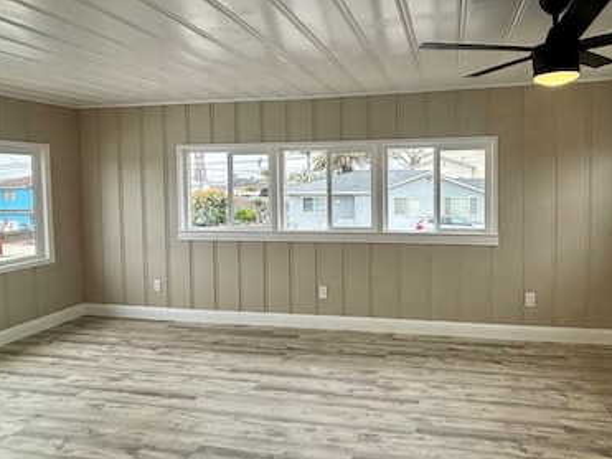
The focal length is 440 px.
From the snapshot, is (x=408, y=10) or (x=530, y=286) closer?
(x=408, y=10)

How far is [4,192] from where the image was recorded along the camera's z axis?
4.86 meters

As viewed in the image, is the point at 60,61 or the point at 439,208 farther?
the point at 439,208

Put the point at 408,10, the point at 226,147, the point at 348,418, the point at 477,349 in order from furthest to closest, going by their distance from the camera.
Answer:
1. the point at 226,147
2. the point at 477,349
3. the point at 348,418
4. the point at 408,10

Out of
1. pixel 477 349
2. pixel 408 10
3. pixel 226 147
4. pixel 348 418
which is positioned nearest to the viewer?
pixel 408 10

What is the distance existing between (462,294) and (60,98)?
468 cm

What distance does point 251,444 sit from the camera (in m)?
2.84

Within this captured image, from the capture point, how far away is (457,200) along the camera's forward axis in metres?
4.33

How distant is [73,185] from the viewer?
18.1 feet

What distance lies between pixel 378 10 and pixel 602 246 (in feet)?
10.4

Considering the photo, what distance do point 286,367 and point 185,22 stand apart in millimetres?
2782

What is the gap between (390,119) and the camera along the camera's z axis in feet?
14.4

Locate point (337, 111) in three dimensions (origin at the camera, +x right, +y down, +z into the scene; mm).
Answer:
(362, -1271, 4582)

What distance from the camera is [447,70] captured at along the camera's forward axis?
3.44 metres

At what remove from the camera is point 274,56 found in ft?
10.4

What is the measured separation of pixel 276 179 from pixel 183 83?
53.1 inches

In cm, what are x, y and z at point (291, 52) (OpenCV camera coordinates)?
(-8, -126, 304)

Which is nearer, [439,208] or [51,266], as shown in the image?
[439,208]

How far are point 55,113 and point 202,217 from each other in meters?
1.95

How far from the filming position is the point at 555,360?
12.0 ft

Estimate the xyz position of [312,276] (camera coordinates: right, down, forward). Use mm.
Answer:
(113, 488, 4857)

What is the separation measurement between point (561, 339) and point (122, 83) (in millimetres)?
4757

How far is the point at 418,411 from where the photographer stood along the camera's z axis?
3.05 meters
